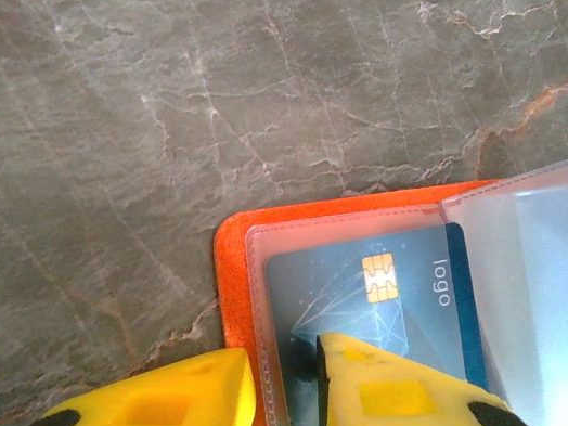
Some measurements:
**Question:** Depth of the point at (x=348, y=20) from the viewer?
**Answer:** ~11.1 cm

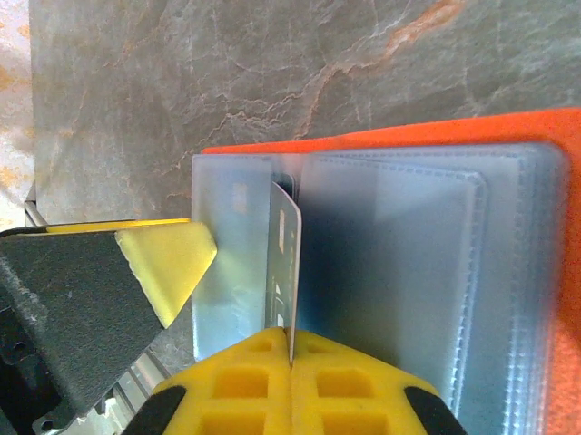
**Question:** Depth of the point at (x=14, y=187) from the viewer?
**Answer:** ~53.9 cm

